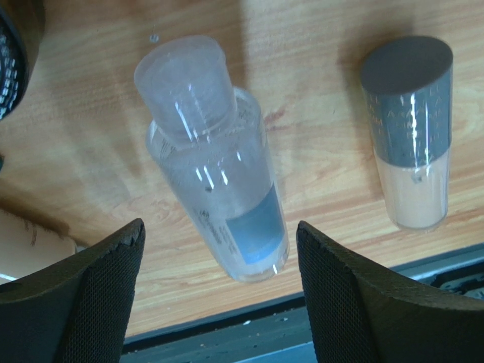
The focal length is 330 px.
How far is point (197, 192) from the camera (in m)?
0.114
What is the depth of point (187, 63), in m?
0.096
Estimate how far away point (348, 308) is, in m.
0.088
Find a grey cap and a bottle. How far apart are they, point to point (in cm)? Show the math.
Grey cap: pixel (406, 72), depth ≈ 11.5 cm
Bottle: pixel (206, 132), depth ≈ 10.3 cm
Offset across the image ≈ 7.4 cm
Depth offset = 11.5 − 10.3 = 1.2 cm
Total distance = √(offset across the image² + depth offset²) = √(7.4² + 1.2²) = 7.5 cm
